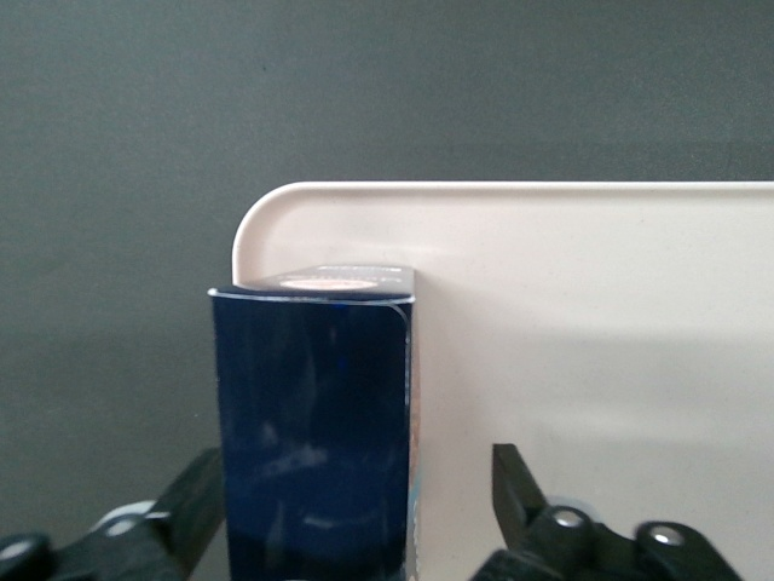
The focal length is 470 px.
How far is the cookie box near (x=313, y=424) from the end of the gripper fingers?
7.2 centimeters.
